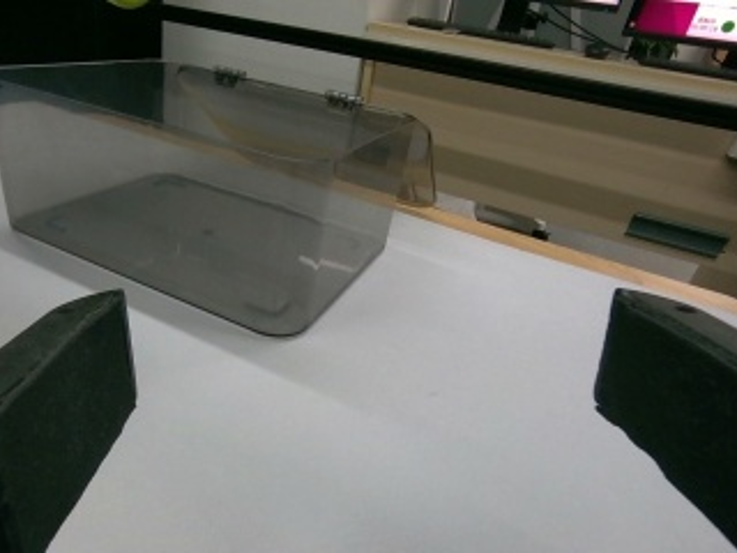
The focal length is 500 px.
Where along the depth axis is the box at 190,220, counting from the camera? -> ~0.247m
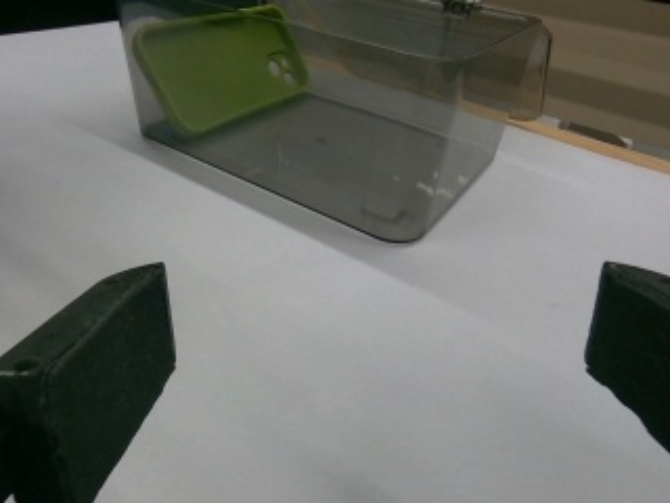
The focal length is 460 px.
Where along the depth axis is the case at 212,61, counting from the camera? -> ~0.251m
